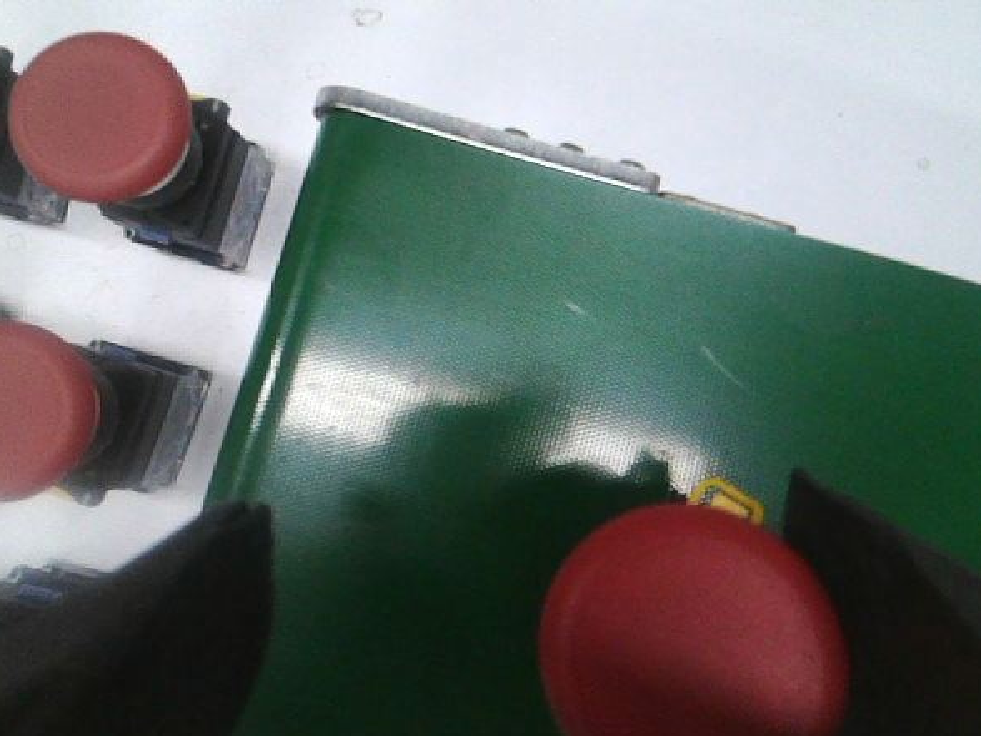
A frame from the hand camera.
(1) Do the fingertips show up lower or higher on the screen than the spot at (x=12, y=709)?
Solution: Higher.
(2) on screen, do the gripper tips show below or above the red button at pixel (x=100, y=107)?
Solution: Below.
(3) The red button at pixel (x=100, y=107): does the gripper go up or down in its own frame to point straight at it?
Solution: Up.
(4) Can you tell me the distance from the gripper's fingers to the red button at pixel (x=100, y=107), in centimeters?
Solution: 14.3 centimeters.
